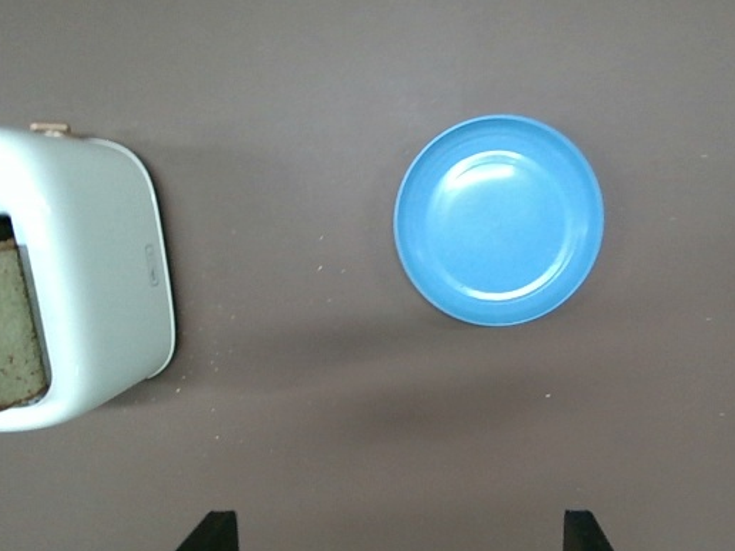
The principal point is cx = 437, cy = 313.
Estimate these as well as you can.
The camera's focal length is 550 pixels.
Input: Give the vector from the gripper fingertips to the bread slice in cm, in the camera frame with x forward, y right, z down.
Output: (20.8, -28.0, -3.2)
